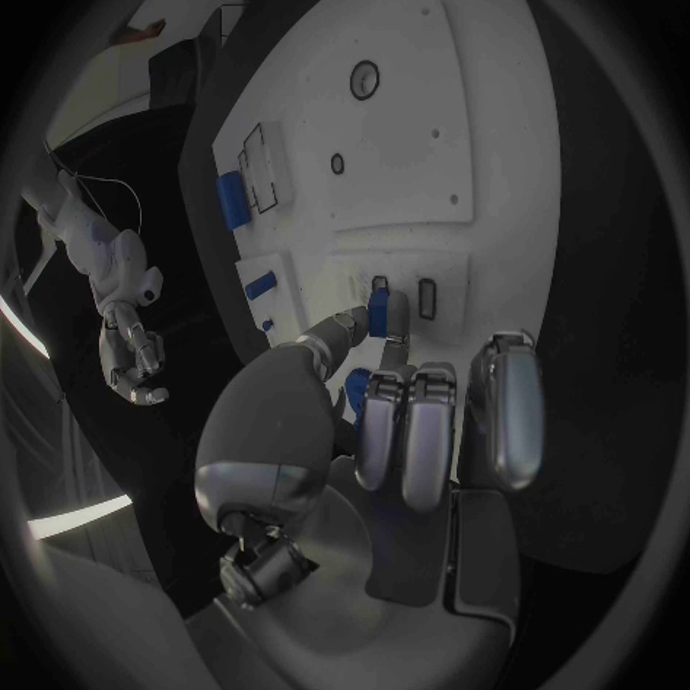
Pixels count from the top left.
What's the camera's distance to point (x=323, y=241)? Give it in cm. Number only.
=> 17.5
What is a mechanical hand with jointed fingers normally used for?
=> Grasping and manipulating objects
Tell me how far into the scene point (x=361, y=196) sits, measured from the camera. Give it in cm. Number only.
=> 12.2
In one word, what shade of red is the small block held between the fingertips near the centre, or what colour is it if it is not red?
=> Blue
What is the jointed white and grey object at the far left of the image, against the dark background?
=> A robotic arm and hand
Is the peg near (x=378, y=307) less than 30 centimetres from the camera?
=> yes
